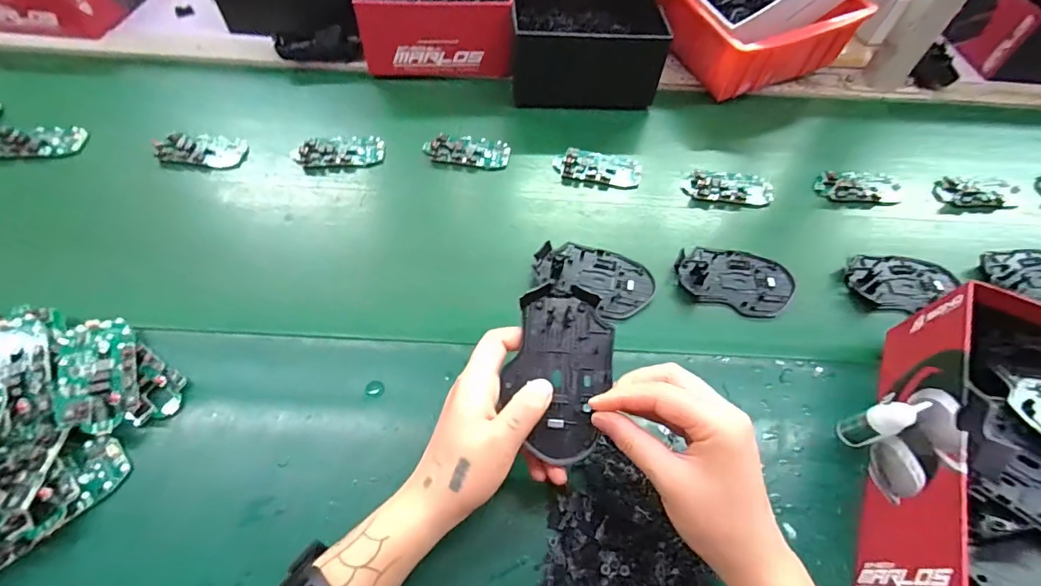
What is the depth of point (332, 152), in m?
0.518
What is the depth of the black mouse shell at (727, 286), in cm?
45.3
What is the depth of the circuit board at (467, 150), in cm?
53.2
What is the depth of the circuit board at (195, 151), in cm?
51.5
